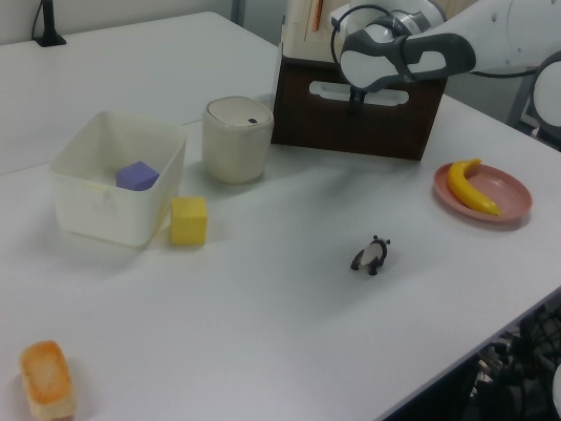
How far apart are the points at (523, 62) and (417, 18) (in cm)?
23.0
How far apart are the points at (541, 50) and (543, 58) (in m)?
0.014
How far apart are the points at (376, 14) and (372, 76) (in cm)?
12.8
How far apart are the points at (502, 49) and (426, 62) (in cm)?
10.6
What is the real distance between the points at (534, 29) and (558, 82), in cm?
12.0
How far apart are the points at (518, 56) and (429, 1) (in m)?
0.261
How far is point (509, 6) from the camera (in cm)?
77.8
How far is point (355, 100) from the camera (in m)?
1.211
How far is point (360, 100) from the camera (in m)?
1.206
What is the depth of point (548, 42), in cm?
73.7
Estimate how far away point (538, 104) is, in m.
0.685
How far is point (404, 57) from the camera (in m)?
0.906
